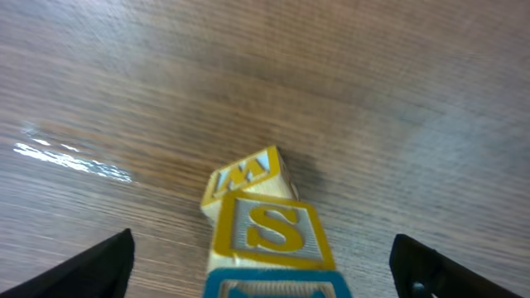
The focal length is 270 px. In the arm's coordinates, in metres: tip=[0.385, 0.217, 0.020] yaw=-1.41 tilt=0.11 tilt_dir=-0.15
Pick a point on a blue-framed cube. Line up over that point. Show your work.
Blue-framed cube: pixel (273, 285)
Where the gripper would land: (260, 204)
Gap right in the picture ≈ 0.002 m
Gap up in the picture ≈ 0.017 m (as if seen from straight overhead; perspective puts the point's pixel below the landing spot)
Picture right, in the arm's axes = (cos(yaw), sin(yaw)) = (cos(-1.41), sin(-1.41)) = (0.160, -0.987)
Picture up, in the arm's axes = (-sin(yaw), cos(yaw)) = (0.987, 0.160)
Move = gap right · picture right + gap up · picture up = 0.002 · (0.160, -0.987) + 0.017 · (0.987, 0.160) = (0.017, 0.001) m
New position = tip + move = (0.385, 0.217) + (0.017, 0.001) = (0.402, 0.218) m
Distance to move = √(0.017² + 0.001²) = 0.017 m
Lined up to begin with (within 0.02 m)? 0.017 < 0.02, so yes
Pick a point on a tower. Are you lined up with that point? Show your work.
Tower: pixel (267, 232)
Where the gripper would land: (260, 204)
Gap right in the picture ≈ 0.001 m
Gap up in the picture ≈ 0.019 m (as if seen from straight overhead; perspective puts the point's pixel below the landing spot)
Picture right, in the arm's axes = (cos(yaw), sin(yaw)) = (cos(-1.41), sin(-1.41)) = (0.160, -0.987)
Picture up, in the arm's axes = (-sin(yaw), cos(yaw)) = (0.987, 0.160)
Move = gap right · picture right + gap up · picture up = 0.001 · (0.160, -0.987) + 0.019 · (0.987, 0.160) = (0.019, 0.002) m
New position = tip + move = (0.385, 0.217) + (0.019, 0.002) = (0.404, 0.219) m
Distance to move = √(0.019² + 0.002²) = 0.019 m
Lined up (within 0.02 m)? 0.019 < 0.02, so yes
